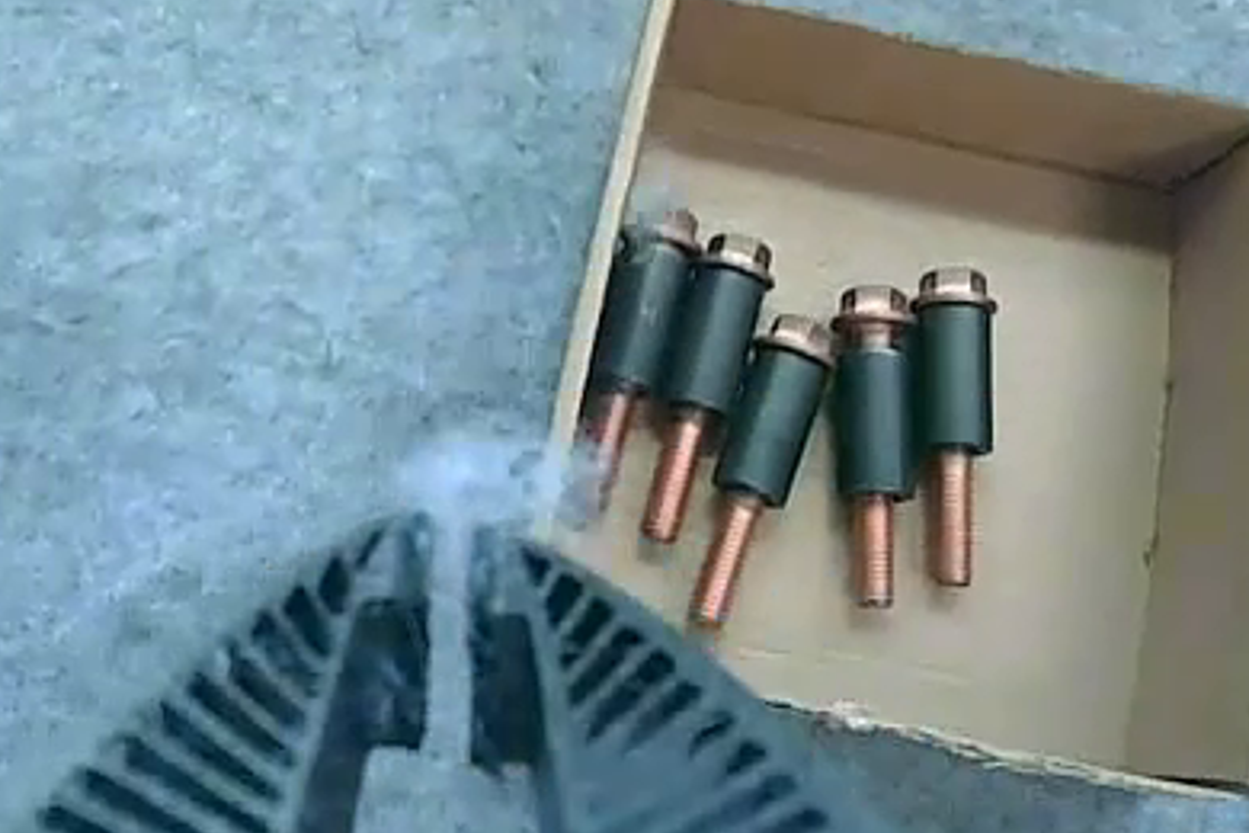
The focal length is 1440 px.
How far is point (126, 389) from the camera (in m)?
0.345
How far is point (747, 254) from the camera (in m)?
0.342
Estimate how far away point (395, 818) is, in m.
0.320
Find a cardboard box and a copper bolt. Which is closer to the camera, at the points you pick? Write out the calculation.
Cardboard box: at (1125, 216), depth ≈ 37.1 cm
Copper bolt: at (741, 511), depth ≈ 33.1 cm
Comparison: 33.1 < 37.1
Answer: copper bolt
